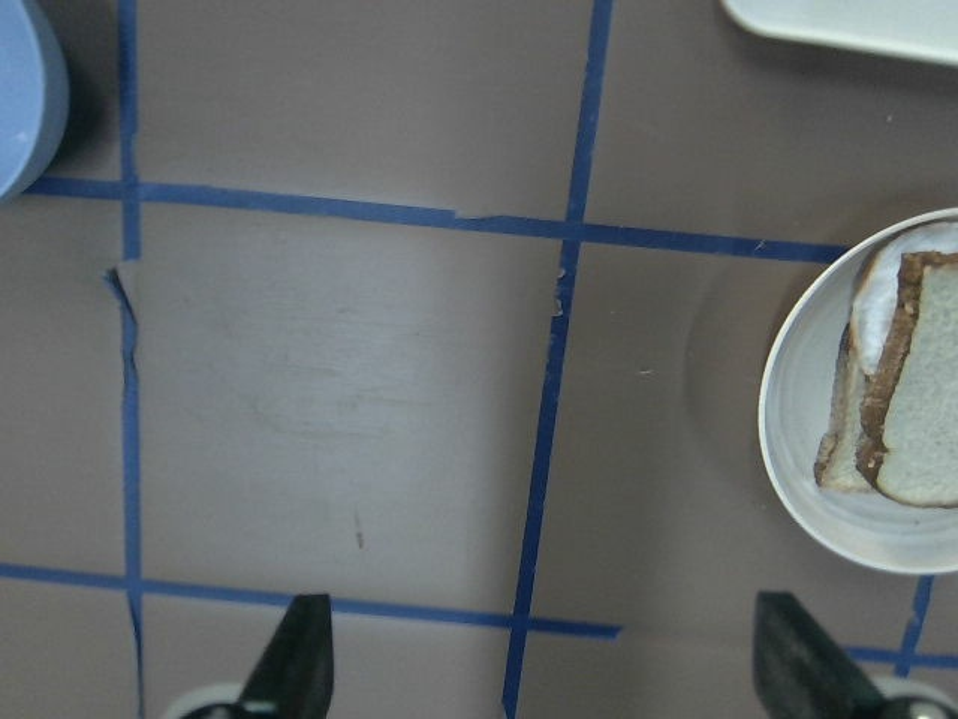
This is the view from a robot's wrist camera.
Query: The plate at <879, 532> lands on which side, right or left, if the image is flipped side-to-side?
Result: Left.
Query: If the hand sits mid-frame, which side of it, left or right, has less room to spare because of the blue bowl at <35, 89>?
Result: Left.
